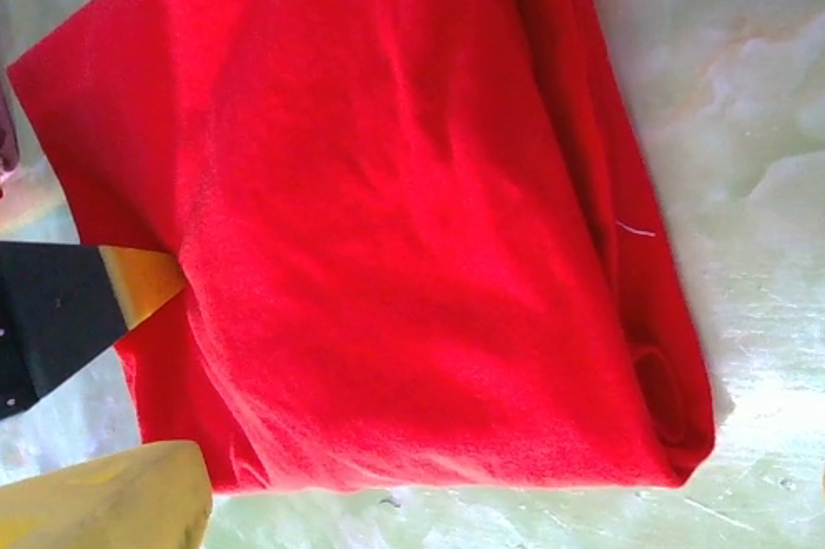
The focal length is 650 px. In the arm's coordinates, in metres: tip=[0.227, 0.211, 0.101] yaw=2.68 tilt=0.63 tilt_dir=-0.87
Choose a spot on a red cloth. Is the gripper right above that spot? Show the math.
Red cloth: pixel (345, 102)
Spot straight below the gripper: (708, 294)
Gap right in the image ~ -0.095 m
Gap up in the image ~ 0.050 m
Image right, in the arm's axes = (cos(yaw), sin(yaw)) = (cos(2.68), sin(2.68)) = (-0.895, 0.445)
Image up, in the arm's axes = (-sin(yaw), cos(yaw)) = (-0.445, -0.895)
Move = gap right * image right + gap up * image up = -0.095 * (-0.895, 0.445) + 0.050 * (-0.445, -0.895) = (0.063, -0.087) m
New position = tip + move = (0.227, 0.211) + (0.063, -0.087) = (0.290, 0.124) m
Distance to move = sqrt(0.063**2 + (-0.087)**2) = 0.107 m
Lined up (within 0.02 m)? 0.107 >= 0.02, so no
